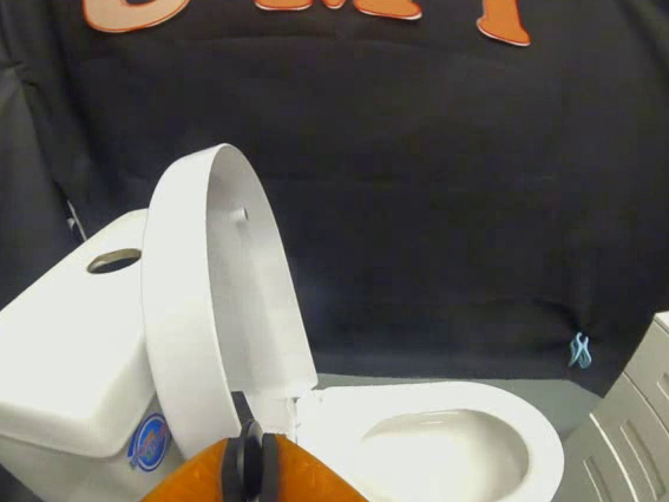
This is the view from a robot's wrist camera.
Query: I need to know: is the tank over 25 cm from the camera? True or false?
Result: false
